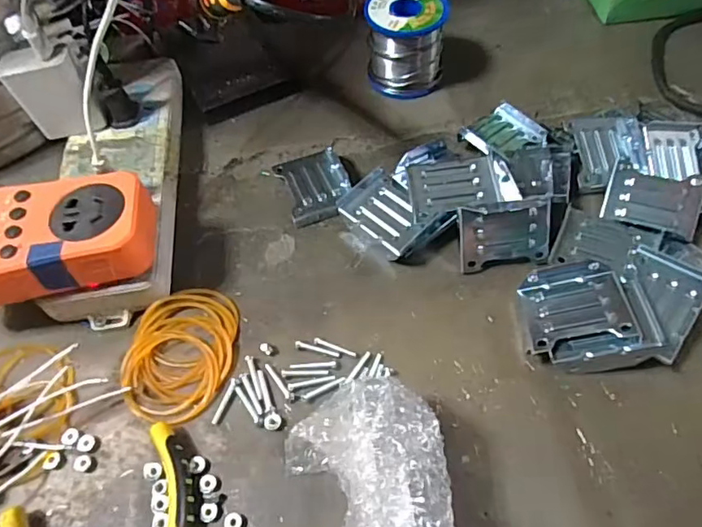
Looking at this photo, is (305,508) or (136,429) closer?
(305,508)

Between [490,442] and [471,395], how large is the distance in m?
0.03

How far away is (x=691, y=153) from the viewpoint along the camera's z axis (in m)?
0.37

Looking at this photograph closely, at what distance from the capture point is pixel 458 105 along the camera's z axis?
1.451ft

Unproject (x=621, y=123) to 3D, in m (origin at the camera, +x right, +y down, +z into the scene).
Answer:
(0.198, -0.102, 0.383)

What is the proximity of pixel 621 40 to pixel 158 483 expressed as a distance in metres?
0.51

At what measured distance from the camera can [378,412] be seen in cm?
24.9

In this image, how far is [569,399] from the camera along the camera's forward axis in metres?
0.30

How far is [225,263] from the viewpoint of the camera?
0.37 metres

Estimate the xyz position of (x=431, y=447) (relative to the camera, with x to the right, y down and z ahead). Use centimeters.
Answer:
(3.7, 8.3, 24.0)

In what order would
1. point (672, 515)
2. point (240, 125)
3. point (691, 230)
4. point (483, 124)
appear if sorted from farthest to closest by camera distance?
point (240, 125)
point (483, 124)
point (691, 230)
point (672, 515)

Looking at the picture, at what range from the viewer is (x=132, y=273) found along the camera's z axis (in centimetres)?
31.4

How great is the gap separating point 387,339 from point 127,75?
1.002 ft

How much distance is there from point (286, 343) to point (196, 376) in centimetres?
5.6

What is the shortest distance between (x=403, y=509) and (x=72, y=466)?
18.9 centimetres

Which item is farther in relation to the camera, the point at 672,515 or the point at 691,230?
the point at 691,230

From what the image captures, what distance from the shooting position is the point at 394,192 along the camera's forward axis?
36.9 cm

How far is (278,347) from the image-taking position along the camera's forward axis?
12.89 inches

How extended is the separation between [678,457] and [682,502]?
22 millimetres

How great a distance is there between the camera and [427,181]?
0.36 meters

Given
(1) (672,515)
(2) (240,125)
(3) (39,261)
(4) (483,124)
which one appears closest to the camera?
(1) (672,515)

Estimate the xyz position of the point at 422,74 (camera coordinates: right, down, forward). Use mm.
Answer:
(60, -159, 444)

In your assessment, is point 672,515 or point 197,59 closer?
point 672,515
